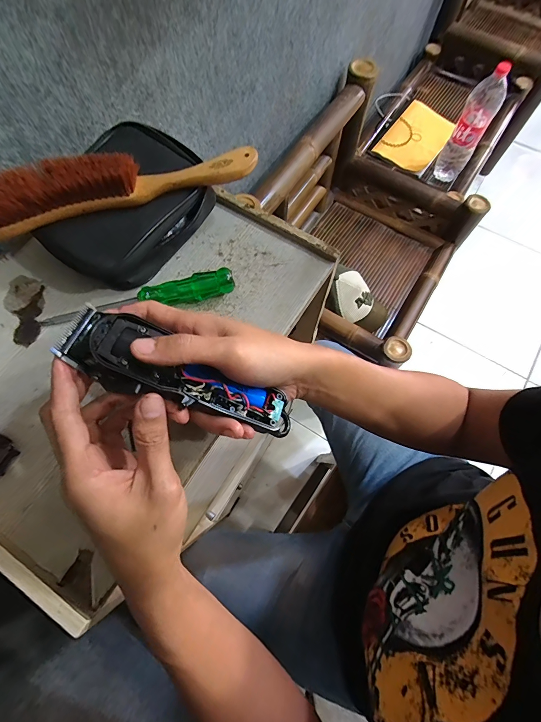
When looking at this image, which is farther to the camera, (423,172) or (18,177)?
(423,172)

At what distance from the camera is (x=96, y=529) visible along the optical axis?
0.210 m

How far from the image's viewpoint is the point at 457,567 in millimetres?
309

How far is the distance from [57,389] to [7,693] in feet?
1.549

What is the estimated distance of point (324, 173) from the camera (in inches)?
36.26

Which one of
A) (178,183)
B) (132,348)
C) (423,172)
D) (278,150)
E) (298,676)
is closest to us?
(132,348)

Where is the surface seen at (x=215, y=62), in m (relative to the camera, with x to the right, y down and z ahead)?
(-0.085, -0.462, 0.516)

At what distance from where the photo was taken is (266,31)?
1.882 feet

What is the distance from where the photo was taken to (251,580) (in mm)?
525

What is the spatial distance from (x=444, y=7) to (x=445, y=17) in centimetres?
3.8

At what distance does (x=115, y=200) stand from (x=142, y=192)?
26 mm

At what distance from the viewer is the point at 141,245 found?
319mm

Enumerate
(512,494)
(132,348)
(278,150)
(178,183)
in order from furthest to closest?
(278,150) > (178,183) > (512,494) > (132,348)

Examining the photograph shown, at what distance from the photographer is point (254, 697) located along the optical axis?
0.271 metres

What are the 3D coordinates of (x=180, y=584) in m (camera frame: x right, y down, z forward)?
(-0.067, 0.166, 0.247)

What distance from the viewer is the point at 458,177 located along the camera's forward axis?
1.115m

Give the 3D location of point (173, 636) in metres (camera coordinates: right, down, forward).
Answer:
(-0.068, 0.194, 0.234)

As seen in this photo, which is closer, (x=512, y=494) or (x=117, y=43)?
(x=512, y=494)

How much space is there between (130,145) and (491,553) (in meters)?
0.499

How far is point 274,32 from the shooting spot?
592 mm

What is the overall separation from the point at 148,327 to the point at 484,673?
0.335 metres

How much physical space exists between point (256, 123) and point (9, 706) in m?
0.987

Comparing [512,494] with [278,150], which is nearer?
[512,494]
